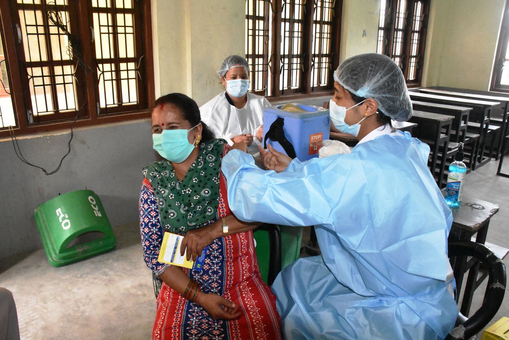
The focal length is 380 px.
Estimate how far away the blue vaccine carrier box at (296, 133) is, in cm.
143.6
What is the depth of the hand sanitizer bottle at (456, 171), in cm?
200.4
